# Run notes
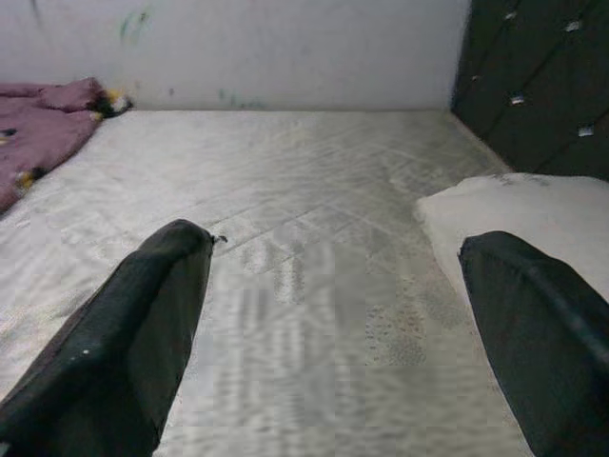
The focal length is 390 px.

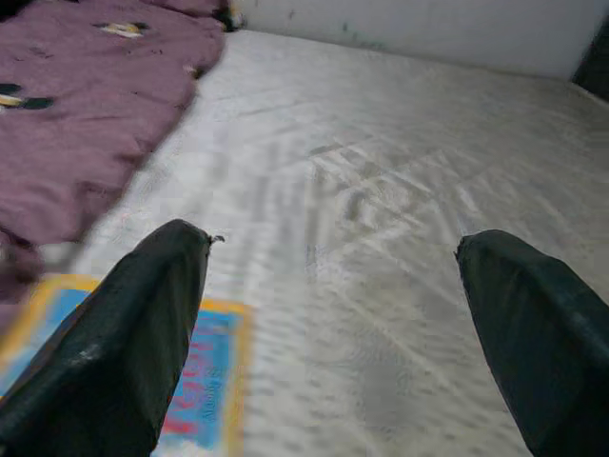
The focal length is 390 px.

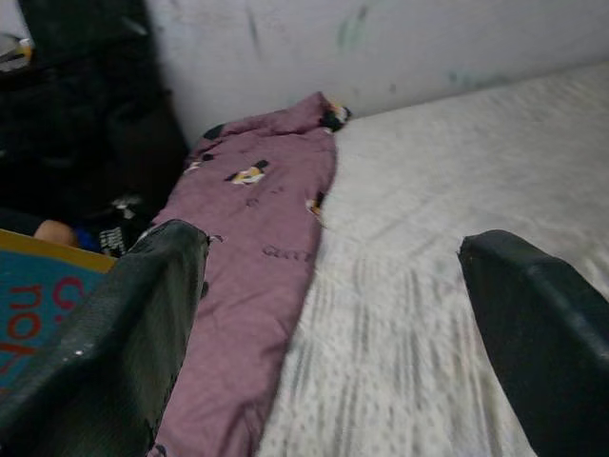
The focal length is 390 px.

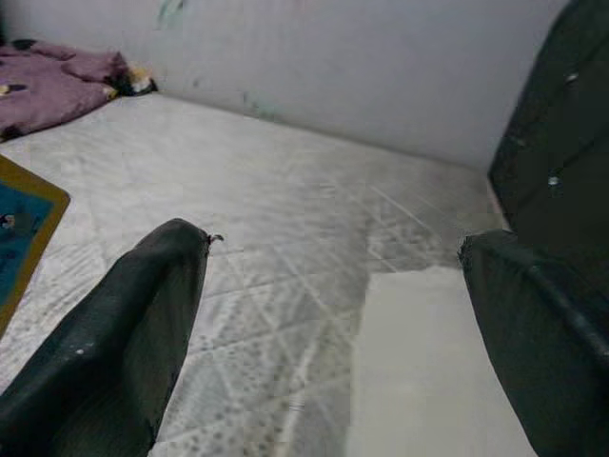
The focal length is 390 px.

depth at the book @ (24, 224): 9.9 inches.
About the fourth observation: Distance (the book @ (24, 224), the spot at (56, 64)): 55.6 inches.
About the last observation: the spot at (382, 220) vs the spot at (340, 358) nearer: The spot at (340, 358).
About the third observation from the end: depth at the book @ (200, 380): 12.4 inches.
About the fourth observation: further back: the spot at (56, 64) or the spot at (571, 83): The spot at (56, 64).
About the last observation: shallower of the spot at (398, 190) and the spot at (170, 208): The spot at (170, 208).
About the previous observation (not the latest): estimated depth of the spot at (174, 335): 3.1 inches.
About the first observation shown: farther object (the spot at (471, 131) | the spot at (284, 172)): The spot at (471, 131).
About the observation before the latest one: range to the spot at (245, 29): 49.4 inches.
